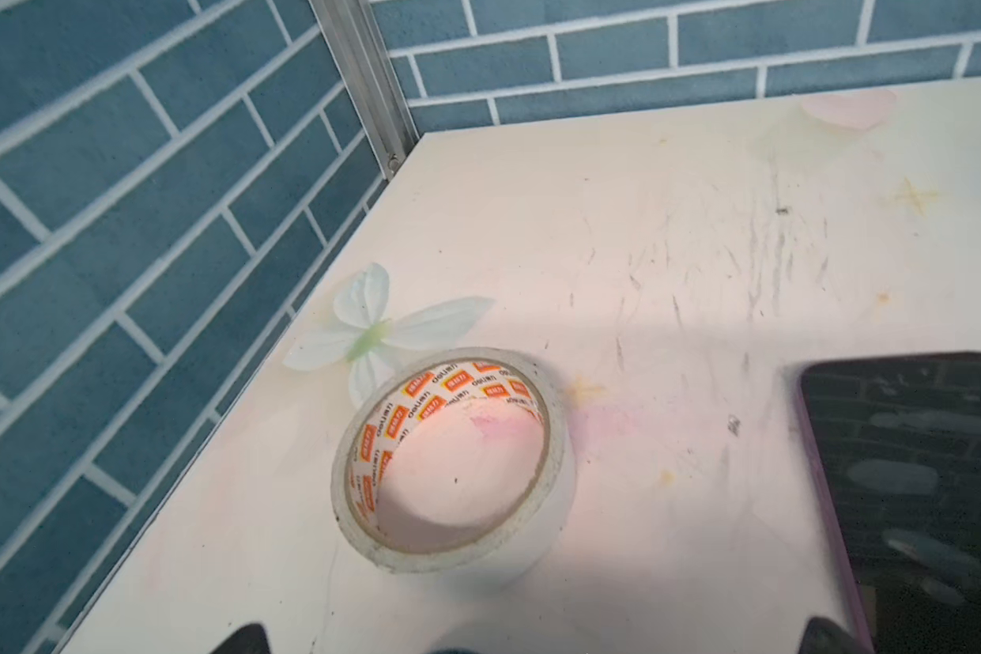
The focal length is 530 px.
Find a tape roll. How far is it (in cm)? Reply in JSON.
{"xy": [458, 376], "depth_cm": 23.9}
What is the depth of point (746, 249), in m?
0.275
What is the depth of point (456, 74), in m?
0.460
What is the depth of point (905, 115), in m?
0.317
